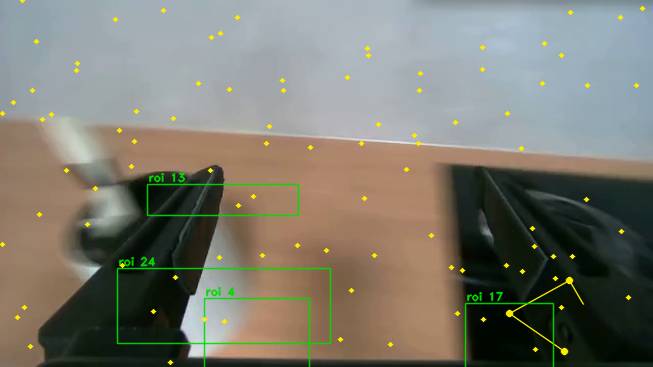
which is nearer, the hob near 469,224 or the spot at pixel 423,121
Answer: The hob near 469,224
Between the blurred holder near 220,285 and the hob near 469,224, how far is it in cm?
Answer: Approx. 44.2 centimetres
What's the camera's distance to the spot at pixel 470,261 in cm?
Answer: Approx. 54.8 centimetres
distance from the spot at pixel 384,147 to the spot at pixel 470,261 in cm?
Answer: Approx. 35.7 centimetres
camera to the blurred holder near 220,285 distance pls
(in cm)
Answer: Approx. 42.6 centimetres
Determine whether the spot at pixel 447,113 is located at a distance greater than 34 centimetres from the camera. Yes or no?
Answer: Yes
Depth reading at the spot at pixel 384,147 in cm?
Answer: Approx. 81.8 centimetres
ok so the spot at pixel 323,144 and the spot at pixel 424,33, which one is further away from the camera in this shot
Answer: The spot at pixel 323,144
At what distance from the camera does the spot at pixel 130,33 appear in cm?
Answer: Approx. 77.0 centimetres
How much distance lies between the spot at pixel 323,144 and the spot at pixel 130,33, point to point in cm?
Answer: Approx. 51.3 centimetres
